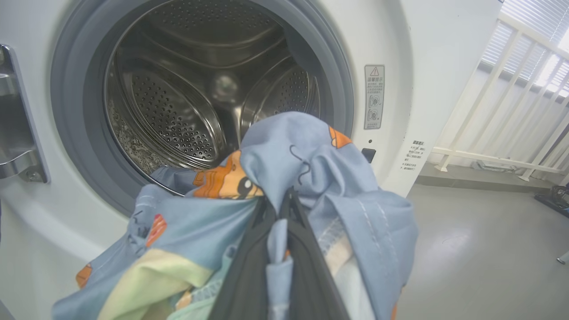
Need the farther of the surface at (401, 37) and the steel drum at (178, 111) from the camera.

The steel drum at (178, 111), it's more distant.

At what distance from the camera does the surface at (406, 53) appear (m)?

Roughly 0.240 m.

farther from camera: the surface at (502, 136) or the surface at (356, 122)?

It would be the surface at (502, 136).

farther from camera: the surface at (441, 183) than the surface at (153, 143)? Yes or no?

Yes.

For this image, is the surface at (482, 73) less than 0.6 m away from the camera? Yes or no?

No.

